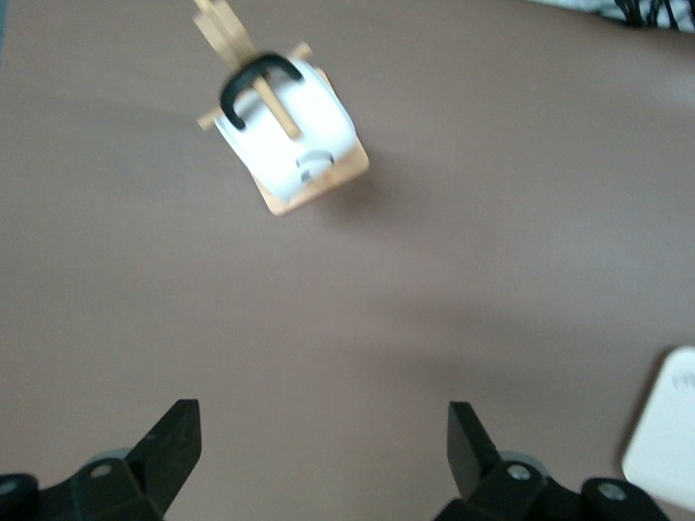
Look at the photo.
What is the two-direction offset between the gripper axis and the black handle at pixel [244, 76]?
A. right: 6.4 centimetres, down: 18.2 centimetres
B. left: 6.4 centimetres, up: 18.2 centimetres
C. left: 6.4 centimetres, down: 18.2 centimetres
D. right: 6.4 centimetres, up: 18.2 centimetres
B
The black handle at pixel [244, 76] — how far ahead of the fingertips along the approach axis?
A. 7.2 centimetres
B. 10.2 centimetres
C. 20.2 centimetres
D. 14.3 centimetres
D
